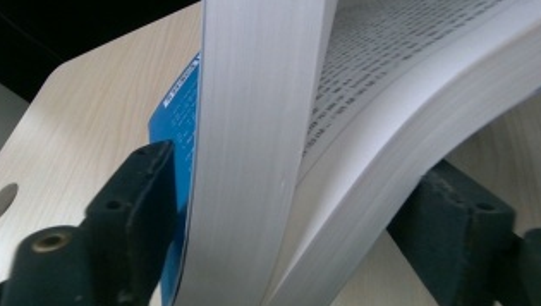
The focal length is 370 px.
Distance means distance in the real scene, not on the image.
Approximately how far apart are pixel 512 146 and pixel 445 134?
12.4 cm

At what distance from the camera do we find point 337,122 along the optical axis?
0.11 m

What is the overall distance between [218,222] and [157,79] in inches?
12.51

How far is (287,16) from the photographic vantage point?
3.22 inches

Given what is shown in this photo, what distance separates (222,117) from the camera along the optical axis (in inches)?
3.38

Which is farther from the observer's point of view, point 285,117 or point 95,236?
point 285,117

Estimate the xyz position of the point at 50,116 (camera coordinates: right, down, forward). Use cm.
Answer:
(-28.3, -4.7, 45.8)

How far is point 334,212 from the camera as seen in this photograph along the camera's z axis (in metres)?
0.09

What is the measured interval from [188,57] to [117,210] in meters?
0.34

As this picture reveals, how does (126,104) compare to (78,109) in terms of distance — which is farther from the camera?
(78,109)

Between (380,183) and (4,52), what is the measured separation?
151.2cm

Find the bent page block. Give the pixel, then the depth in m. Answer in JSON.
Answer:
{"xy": [258, 136], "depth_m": 0.087}

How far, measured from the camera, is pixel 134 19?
1185mm

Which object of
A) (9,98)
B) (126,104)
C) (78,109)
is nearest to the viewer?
(126,104)

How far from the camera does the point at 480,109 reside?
0.327ft

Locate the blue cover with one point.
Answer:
[176,119]

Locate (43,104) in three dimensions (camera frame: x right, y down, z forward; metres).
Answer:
(-0.314, -0.068, 0.491)

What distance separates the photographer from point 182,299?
0.291 ft

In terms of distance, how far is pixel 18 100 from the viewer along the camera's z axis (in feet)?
4.80
